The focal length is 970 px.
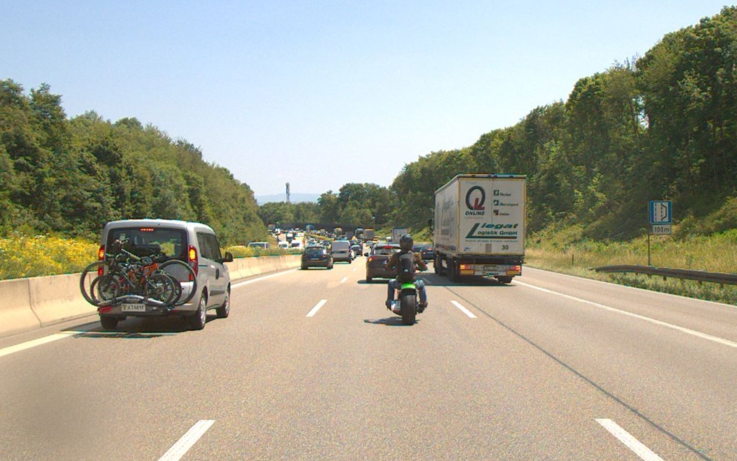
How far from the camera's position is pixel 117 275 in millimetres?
15370

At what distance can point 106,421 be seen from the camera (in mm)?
8196

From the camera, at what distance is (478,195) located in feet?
117

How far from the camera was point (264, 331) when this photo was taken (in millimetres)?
16525

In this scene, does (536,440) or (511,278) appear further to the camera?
(511,278)

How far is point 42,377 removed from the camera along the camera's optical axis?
10902mm

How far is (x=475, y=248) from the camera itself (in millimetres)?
35798

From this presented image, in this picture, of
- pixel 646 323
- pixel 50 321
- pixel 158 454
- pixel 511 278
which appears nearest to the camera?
pixel 158 454

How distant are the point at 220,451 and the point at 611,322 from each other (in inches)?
520

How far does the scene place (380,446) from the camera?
726cm

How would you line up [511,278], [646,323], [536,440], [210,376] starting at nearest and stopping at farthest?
[536,440] → [210,376] → [646,323] → [511,278]

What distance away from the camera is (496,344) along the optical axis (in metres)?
14.7

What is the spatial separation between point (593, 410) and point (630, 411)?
34 centimetres

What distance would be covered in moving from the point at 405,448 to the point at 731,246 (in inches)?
1349

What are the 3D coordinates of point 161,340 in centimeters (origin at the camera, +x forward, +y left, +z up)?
(1503, 316, -160)

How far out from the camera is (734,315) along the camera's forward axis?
2114cm

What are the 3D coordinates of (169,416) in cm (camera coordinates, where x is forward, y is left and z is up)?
(849, 173, -153)

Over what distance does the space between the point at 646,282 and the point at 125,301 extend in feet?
83.2

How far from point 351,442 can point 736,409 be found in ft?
12.9

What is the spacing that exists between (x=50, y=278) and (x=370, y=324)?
5.92 m

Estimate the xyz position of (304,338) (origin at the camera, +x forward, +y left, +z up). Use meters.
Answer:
(15.47, 1.02, -1.63)

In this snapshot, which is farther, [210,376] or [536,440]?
[210,376]

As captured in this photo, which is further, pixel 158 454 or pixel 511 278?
pixel 511 278
